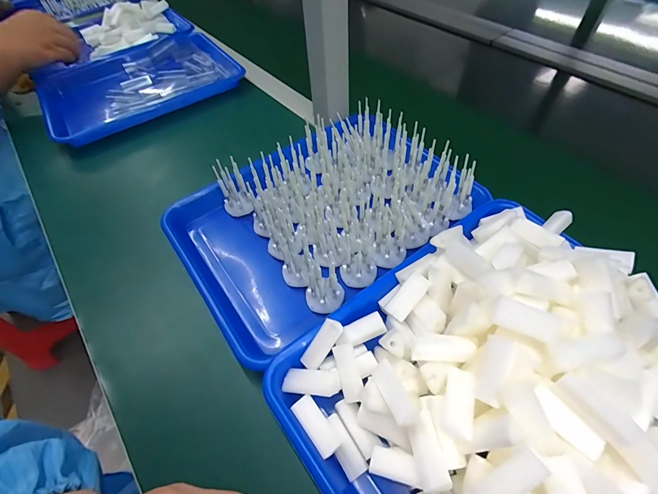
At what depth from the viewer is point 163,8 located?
0.822 metres

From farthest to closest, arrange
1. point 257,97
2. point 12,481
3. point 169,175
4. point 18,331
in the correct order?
point 18,331, point 257,97, point 169,175, point 12,481

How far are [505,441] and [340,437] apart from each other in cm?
12.0

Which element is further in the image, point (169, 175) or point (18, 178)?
point (18, 178)

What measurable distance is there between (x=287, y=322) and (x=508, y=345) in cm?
20.0

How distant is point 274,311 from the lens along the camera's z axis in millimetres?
352

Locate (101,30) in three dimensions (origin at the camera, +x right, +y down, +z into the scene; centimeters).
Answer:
(-52.0, -49.5, 77.4)

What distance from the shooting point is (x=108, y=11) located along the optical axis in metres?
0.818

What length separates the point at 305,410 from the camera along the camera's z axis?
27.2 centimetres

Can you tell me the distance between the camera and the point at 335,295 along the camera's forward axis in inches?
13.40

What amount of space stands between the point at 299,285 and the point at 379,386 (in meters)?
0.141

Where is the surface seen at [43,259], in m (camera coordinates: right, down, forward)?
(-0.647, 0.029, 0.769)

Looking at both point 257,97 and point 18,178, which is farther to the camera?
point 18,178

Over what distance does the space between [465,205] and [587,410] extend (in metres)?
0.238

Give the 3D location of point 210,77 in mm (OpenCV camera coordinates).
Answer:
(-223, -320, 641)

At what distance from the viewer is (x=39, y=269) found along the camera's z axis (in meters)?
0.779

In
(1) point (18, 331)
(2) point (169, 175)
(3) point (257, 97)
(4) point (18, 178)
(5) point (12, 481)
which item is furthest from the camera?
(1) point (18, 331)

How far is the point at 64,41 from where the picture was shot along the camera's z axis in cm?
66.0

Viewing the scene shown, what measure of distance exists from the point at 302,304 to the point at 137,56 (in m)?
0.675

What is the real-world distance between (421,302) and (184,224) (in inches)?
11.42

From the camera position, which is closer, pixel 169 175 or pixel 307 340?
pixel 307 340

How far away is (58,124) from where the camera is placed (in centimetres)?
65.8

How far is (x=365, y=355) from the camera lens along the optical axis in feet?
0.984
